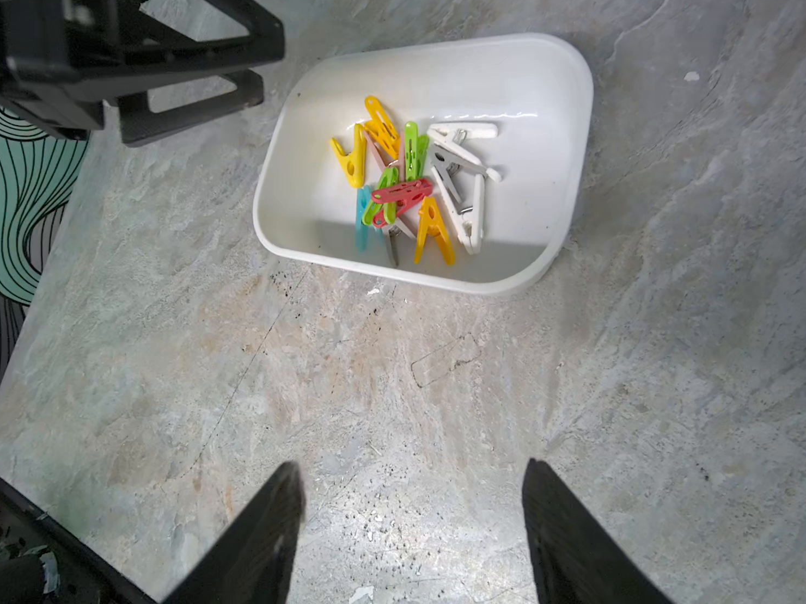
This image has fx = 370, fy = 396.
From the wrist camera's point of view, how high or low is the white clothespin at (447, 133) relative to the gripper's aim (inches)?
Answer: Up 1.8 in.
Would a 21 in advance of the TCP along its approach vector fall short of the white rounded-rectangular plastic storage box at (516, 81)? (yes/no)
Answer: No.
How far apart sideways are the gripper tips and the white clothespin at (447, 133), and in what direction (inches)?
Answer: Right 1.4 in.
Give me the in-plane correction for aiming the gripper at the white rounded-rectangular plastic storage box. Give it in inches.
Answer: Right 3.1 in / up 3.4 in.
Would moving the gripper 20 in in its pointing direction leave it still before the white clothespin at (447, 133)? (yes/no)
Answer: No.
